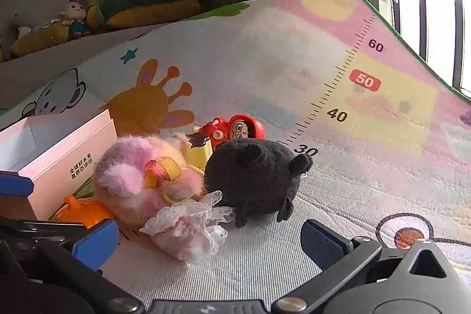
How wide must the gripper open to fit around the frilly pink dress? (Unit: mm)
63 mm

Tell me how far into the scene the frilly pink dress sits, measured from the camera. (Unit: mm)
198 mm

